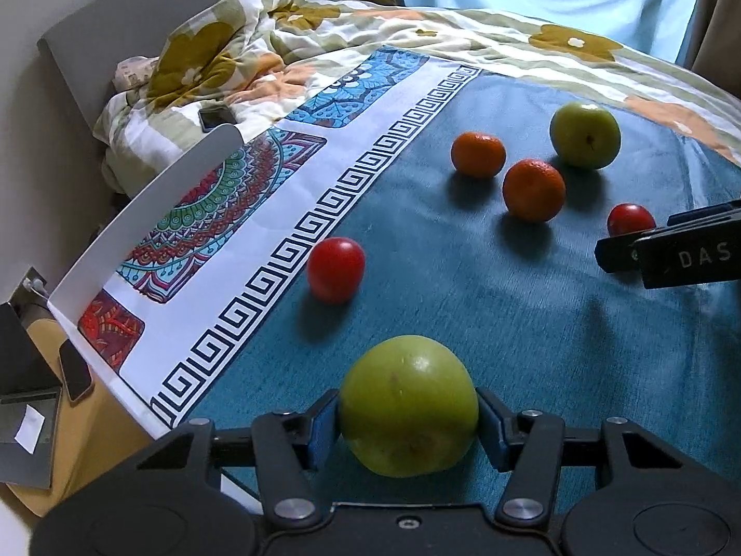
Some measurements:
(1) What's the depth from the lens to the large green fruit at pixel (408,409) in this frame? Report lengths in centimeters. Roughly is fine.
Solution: 12 centimeters.
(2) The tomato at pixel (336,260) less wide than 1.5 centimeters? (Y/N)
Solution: N.
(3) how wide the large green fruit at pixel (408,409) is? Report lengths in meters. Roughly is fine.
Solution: 0.05 meters.
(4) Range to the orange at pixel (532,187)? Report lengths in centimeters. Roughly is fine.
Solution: 21 centimeters.
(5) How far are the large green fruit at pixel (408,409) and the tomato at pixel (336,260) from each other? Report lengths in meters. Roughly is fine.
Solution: 0.10 meters.
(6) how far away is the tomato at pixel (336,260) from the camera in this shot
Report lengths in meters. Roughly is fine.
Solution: 0.19 meters.
